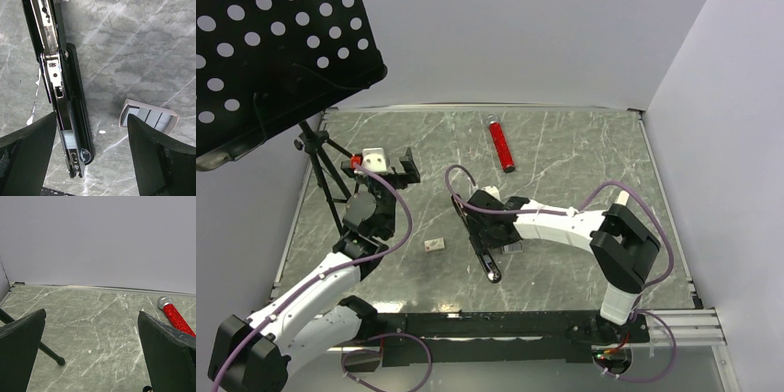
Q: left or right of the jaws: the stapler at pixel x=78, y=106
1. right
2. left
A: 2
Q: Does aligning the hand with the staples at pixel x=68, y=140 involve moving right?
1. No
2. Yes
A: 1
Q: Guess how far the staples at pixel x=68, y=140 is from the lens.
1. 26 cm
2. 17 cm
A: 2
